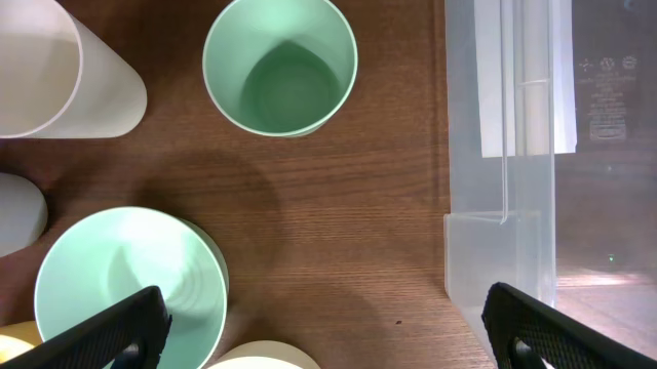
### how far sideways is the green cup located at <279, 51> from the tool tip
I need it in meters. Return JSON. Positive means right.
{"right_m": -0.034}

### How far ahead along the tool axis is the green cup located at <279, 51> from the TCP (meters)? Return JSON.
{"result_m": 0.176}

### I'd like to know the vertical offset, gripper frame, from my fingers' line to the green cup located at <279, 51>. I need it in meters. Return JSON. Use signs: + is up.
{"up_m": 0.054}

